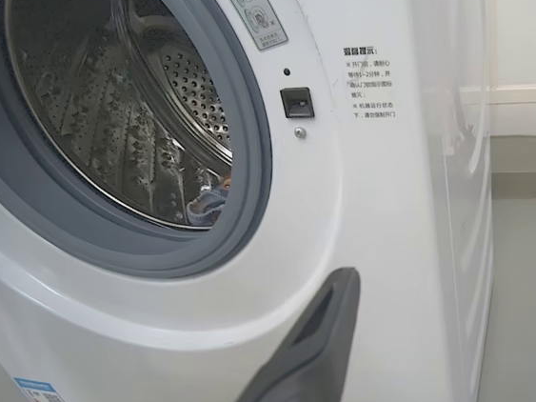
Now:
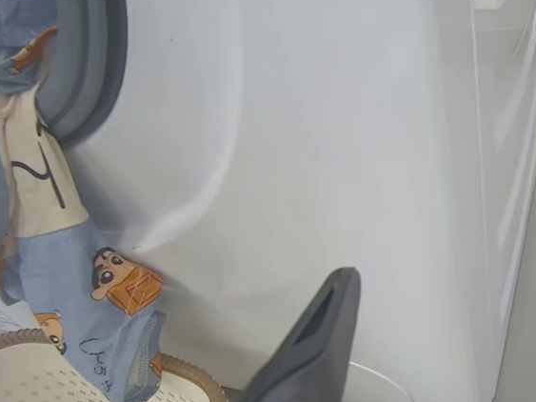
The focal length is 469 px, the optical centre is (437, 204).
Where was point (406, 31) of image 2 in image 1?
[422, 222]
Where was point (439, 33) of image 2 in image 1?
[436, 222]
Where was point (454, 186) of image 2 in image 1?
[442, 291]
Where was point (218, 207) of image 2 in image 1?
[301, 308]
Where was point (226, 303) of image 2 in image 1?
hidden
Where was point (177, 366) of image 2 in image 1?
out of view
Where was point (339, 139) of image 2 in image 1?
[383, 269]
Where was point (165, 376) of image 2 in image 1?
out of view
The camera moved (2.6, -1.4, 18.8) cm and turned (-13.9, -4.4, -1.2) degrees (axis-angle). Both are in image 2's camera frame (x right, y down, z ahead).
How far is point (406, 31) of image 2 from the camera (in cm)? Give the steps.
Match in image 1: (422, 222)
Lens distortion: small
Corrected for the turn = (422, 222) rotated by (13.9, 4.4, 1.2) degrees = (459, 107)
Shift in y = 107 − 31 = 76 px
Pixels from centre = 107 − 204 = -97 px
Depth = (focal length × move down − pixels from centre × move ahead) ÷ shift = (469 × (-1.4) − (-97) × 18.8) ÷ 76 = (-656.6 − (-1823.6)) ÷ 76 = 1167 ÷ 76 = 15.4 cm
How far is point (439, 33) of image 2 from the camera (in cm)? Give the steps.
Match in image 1: (436, 222)
Lens distortion: small
Corrected for the turn = (436, 222) rotated by (13.9, 4.4, 1.2) degrees = (473, 107)
Shift in y = 107 − 33 = 74 px
Pixels from centre = 107 − 204 = -97 px
Depth = (focal length × move down − pixels from centre × move ahead) ÷ shift = (469 × (-1.4) − (-97) × 18.8) ÷ 74 = (-656.6 − (-1823.6)) ÷ 74 = 1167 ÷ 74 = 15.8 cm
